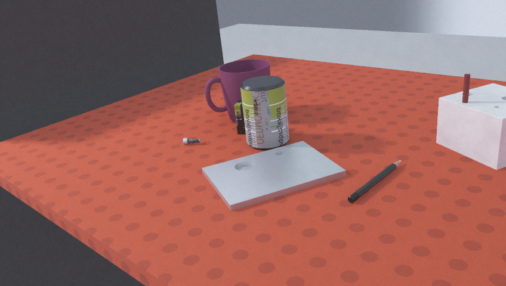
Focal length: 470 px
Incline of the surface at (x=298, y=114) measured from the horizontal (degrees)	0
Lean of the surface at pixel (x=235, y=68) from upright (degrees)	1
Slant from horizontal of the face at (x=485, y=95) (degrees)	0
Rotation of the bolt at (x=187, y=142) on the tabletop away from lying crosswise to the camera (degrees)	7
